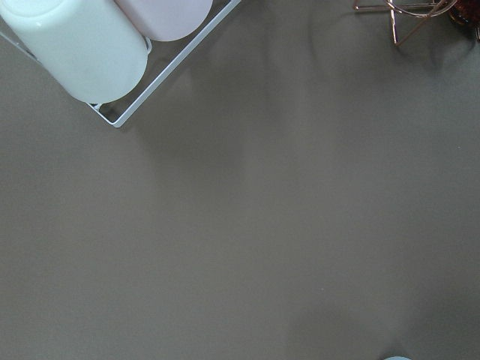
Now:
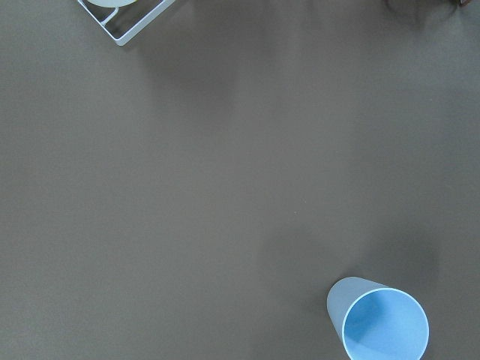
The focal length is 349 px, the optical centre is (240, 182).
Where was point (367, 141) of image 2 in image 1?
[393, 200]
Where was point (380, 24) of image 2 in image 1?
[393, 71]
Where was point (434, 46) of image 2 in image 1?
[456, 88]
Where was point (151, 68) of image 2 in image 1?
[152, 147]
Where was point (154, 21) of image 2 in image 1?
[150, 97]
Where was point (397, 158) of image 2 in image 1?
[430, 216]
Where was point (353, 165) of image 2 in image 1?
[382, 229]
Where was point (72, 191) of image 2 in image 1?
[79, 289]
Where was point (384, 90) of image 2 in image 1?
[406, 142]
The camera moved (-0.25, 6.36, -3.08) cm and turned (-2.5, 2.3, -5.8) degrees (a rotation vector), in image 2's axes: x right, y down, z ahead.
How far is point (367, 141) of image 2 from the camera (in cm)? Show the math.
Same point in image 1: (393, 200)
Lens distortion: small
With the camera's turn undone = (393, 200) rotated by (2.5, -2.3, 5.8) degrees = (375, 199)
Parallax in y = 199 - 141 = 58 px
Pixels from centre = 199 - 182 = 17 px
Depth = (focal length * move down - pixels from centre * move ahead) / parallax = (349 * 6.36 - 17 * (-3.08)) / 58 = (2219.64 - (-52.36)) / 58 = 2272 / 58 = 39.2 cm
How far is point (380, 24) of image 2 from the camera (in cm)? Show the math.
Same point in image 1: (393, 71)
Lens distortion: small
With the camera's turn undone = (393, 71) rotated by (2.5, -2.3, 5.8) degrees = (390, 71)
Parallax in y = 71 - 24 = 47 px
Pixels from centre = 71 - 182 = -111 px
Depth = (focal length * move down - pixels from centre * move ahead) / parallax = (349 * 6.36 - (-111) * (-3.08)) / 47 = (2219.64 - 341.88) / 47 = 1877.76 / 47 = 40.0 cm
